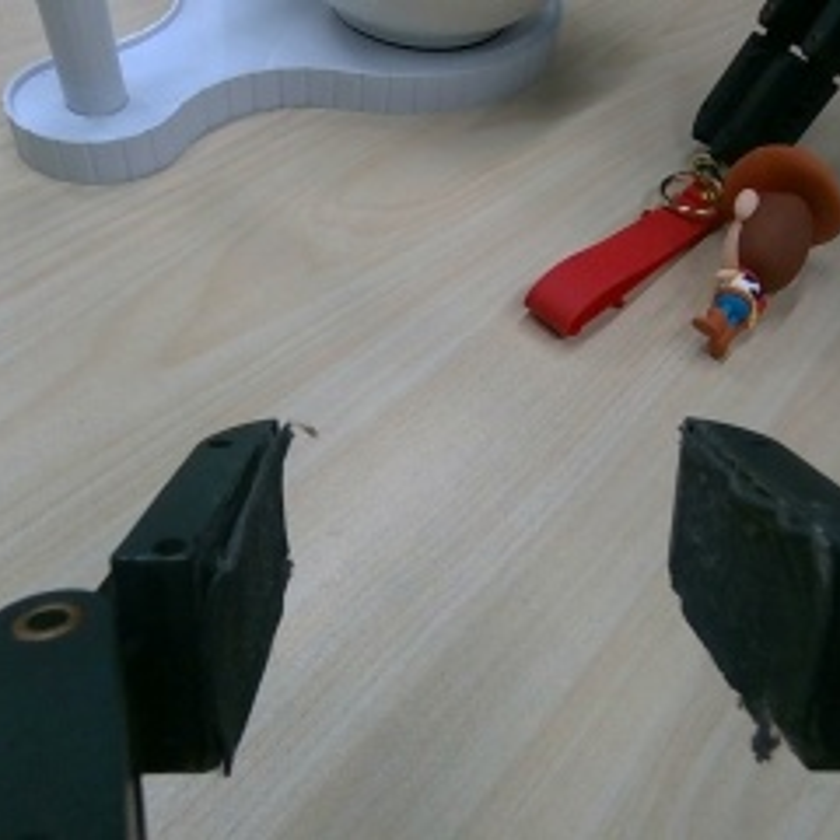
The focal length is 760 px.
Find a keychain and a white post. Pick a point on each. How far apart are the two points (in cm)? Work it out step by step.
Keychain: pixel (778, 201), depth ≈ 23.5 cm
White post: pixel (89, 61), depth ≈ 23.8 cm
Difference in the image plane ≈ 22.1 cm
Depth difference = 23.8 - 23.5 = 0.3 cm
Straight-line distance = √(difference in the image plane² + depth difference²) = √(22.1² + 0.3²) = 22.1 cm
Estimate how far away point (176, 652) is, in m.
0.071
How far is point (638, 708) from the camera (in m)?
0.165
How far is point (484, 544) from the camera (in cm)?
18.4
